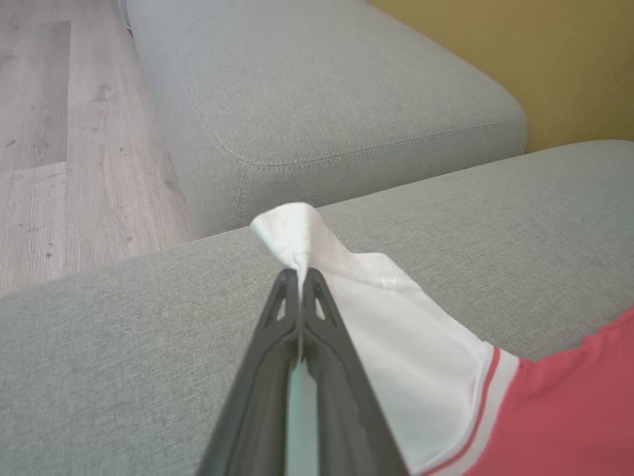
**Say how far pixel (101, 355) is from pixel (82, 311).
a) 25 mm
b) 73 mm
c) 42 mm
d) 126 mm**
c) 42 mm

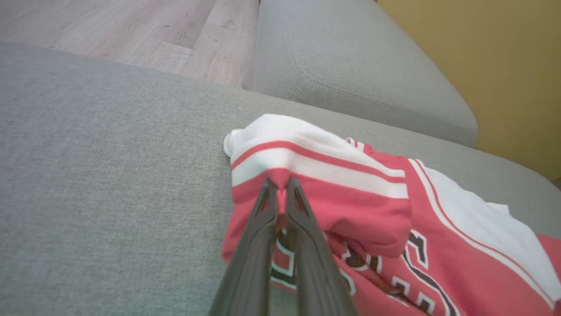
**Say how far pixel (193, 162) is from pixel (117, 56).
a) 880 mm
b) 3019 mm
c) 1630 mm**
a) 880 mm

